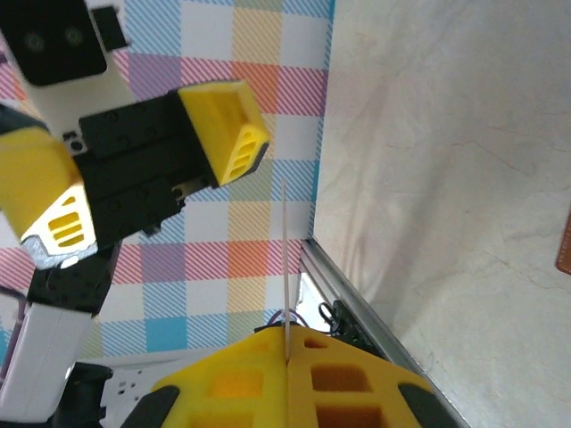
From the lens, pixel <16, 160> is about 0.118 metres away.
Pixel <126, 61> lies at roughly 0.593 metres from the camera.
Along the camera's viewing axis, pixel <403, 176> is 0.393 metres out.
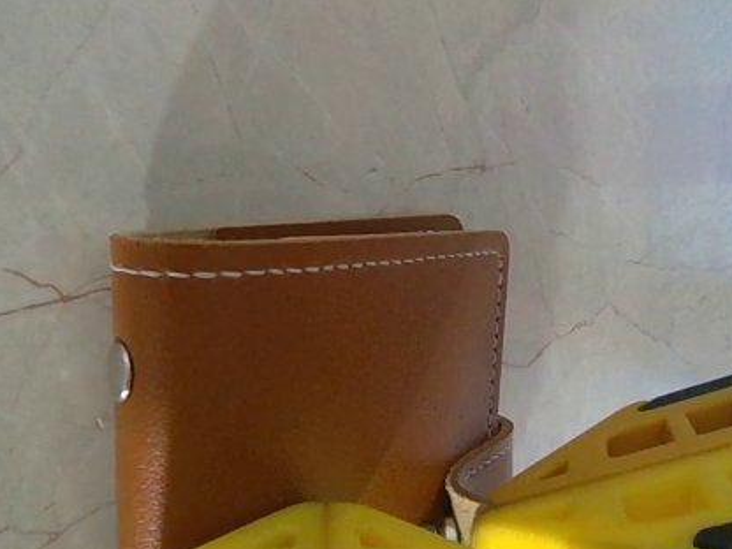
From the lens, pixel <416, 477> is about 0.108 metres away.
Pixel <257, 102> lies at roughly 0.102 metres from the camera.
Along the camera's viewing axis, pixel <634, 88> is 0.214 metres out.
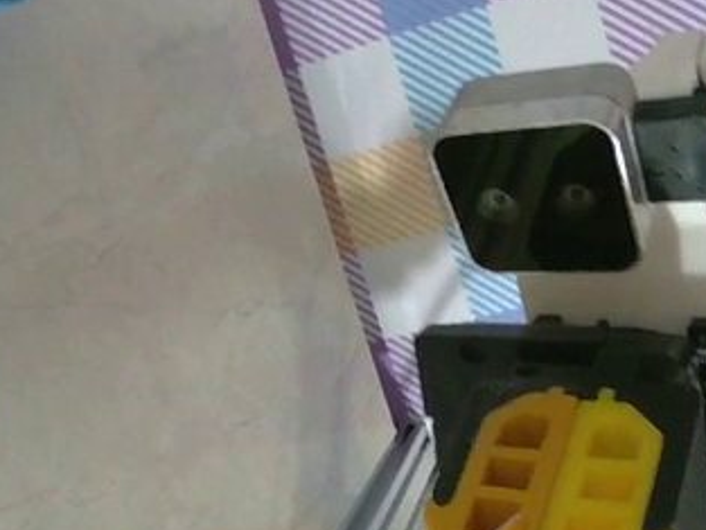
From the lens, pixel <127, 499> is about 0.430 metres away.
Pixel <113, 359> lies at roughly 0.445 metres from the camera.
Along the camera's viewing axis, pixel <310, 434> is 0.623 metres out.
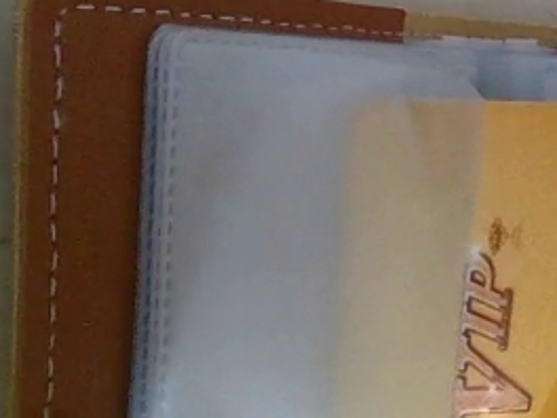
From the lens, pixel <131, 239> is about 0.096 metres away.
Pixel <245, 186> lies at roughly 0.100 metres from the camera.
Along the camera's viewing axis, pixel <418, 372> is 0.121 metres out.
